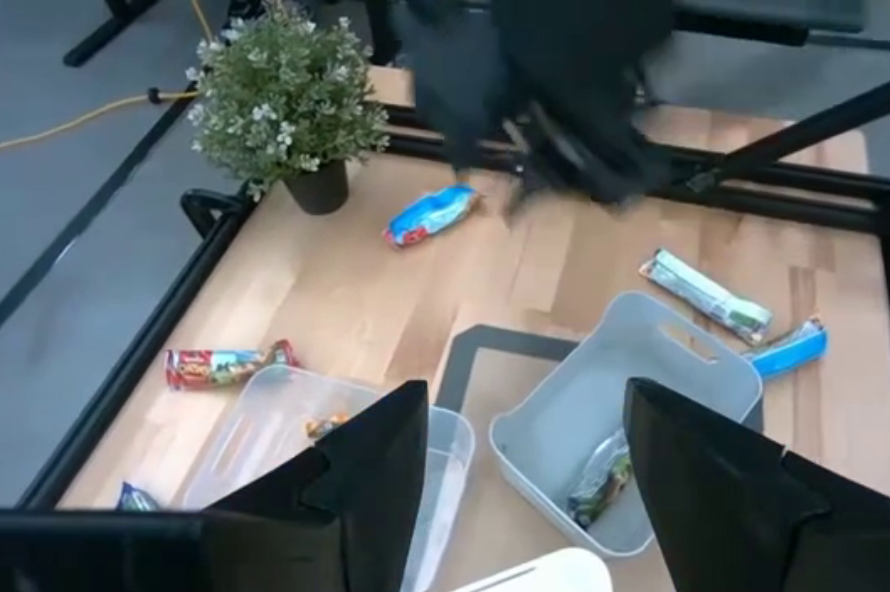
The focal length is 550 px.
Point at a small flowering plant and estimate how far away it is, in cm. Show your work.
Pixel: (285, 118)
Opposite edges: (197, 127), (367, 62)
Size in the image = sqrt((367 - 197)**2 + (127 - 62)**2) = 182 px
Physical size ~ 18.4 cm
Distance from the camera = focal length * physical size / size in the image = 550 * 18.4 / 182 = 55.6 cm
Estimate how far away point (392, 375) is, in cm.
54.1
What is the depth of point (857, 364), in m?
0.521
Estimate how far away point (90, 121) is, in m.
2.272
